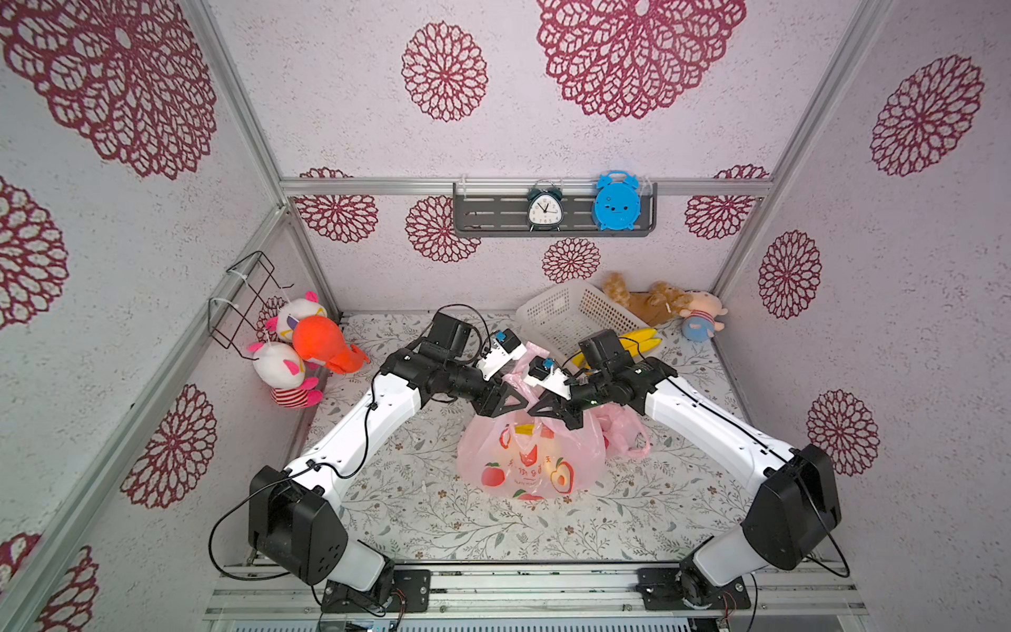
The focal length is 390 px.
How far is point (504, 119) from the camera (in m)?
0.847
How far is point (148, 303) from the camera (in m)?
0.618
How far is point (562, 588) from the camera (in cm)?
77.2
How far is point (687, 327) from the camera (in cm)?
112.9
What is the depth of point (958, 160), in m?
0.588
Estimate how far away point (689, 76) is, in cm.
79.0
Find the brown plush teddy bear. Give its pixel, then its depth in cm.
(663, 299), 108.4 cm
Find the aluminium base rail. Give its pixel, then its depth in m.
(595, 596), 0.756 m
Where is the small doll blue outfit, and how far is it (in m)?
(699, 325), 1.125 m
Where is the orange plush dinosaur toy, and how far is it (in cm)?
(312, 338), 90.9 cm
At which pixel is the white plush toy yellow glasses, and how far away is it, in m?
(291, 310), 0.947 m
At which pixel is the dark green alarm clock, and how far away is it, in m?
(545, 209), 0.918 m
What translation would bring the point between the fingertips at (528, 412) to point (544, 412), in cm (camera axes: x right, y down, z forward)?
3.0, -0.2, -1.1
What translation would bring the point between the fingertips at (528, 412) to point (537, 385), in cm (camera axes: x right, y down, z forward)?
1.2, -5.9, -8.2
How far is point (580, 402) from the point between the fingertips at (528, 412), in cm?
12.1
